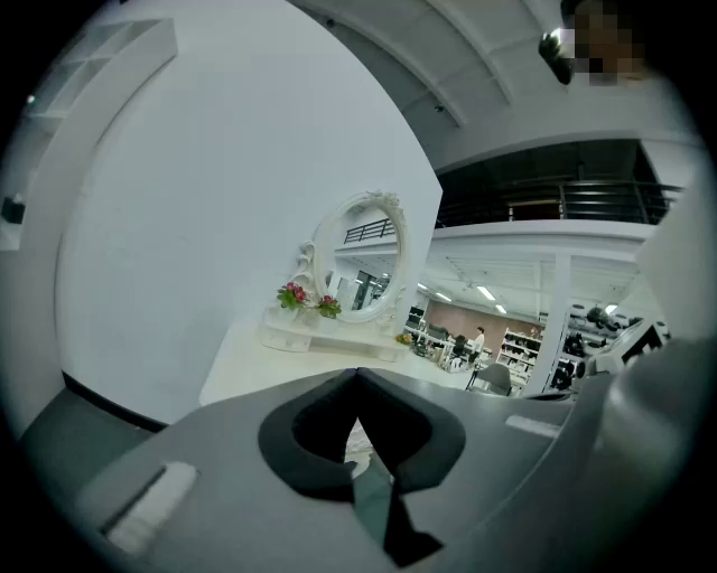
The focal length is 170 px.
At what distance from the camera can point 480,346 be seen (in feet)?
16.960

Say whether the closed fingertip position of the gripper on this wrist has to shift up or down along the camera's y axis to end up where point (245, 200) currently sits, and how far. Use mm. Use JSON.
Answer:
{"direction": "up", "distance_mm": 379}

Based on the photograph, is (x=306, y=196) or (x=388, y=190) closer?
(x=306, y=196)

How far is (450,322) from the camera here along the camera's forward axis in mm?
5221

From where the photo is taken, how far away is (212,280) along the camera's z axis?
1.688ft

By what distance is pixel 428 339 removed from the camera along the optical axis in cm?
496.4

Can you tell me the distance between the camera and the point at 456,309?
5235mm

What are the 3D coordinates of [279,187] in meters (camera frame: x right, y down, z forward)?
(-0.319, -0.399, 0.589)

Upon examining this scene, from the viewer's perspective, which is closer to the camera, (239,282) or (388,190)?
(239,282)

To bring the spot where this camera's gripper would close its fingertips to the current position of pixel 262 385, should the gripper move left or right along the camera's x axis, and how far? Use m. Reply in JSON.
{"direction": "left", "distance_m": 0.239}

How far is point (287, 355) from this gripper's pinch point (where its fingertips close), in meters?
0.527

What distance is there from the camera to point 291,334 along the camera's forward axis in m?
0.551

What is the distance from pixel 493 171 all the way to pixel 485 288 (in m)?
2.947

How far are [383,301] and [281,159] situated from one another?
83.4 cm

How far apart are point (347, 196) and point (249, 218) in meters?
0.446

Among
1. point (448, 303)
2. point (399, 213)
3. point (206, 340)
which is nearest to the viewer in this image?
point (206, 340)

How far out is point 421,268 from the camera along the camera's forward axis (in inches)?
42.84

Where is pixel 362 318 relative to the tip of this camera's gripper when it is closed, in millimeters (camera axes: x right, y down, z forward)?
(11, 110, 728)

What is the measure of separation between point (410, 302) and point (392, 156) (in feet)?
3.007

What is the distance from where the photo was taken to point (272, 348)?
1.752ft

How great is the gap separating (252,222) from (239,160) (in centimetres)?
26.2

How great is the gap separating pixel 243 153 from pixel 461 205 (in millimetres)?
4315

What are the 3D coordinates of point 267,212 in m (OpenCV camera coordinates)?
(-0.359, -0.291, 0.586)

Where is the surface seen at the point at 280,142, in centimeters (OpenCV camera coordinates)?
(-32.8, -60.6, 54.7)

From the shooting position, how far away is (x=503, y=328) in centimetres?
493.9

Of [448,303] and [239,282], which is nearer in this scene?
[239,282]

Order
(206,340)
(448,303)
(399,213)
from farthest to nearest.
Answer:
(448,303), (399,213), (206,340)
